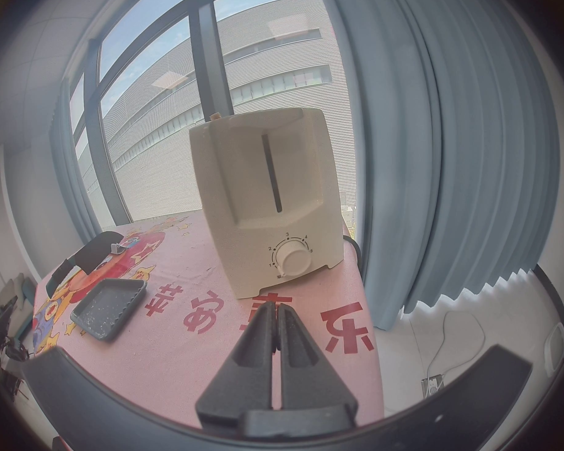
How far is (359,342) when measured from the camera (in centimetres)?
9.6

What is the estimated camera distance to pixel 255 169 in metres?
0.116

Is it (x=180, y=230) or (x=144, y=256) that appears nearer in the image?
(x=144, y=256)

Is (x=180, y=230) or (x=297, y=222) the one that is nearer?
(x=297, y=222)

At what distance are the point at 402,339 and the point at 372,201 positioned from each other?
794 mm

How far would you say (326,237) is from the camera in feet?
0.496

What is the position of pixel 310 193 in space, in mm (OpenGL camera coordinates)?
(25, 27, -134)

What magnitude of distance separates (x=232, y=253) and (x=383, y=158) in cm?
50.2

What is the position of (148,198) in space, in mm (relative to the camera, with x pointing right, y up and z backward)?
(-1059, 210, -1020)

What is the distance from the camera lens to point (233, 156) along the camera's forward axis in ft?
0.356

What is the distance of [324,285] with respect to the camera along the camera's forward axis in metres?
0.154

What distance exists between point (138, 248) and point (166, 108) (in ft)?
2.835

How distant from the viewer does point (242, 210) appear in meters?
0.124

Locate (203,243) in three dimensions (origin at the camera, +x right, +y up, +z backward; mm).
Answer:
(-151, -35, -286)

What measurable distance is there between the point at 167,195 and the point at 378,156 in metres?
1.212

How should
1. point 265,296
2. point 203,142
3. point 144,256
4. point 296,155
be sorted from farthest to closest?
point 144,256, point 265,296, point 296,155, point 203,142

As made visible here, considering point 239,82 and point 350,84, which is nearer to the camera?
point 350,84

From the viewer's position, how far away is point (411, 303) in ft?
2.229

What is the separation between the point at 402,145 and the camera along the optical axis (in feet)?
1.199

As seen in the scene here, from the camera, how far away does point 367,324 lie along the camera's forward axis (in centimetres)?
10.6

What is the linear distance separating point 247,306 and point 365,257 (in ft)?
1.960

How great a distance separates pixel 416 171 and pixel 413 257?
308 mm

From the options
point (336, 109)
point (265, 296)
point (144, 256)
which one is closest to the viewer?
point (265, 296)
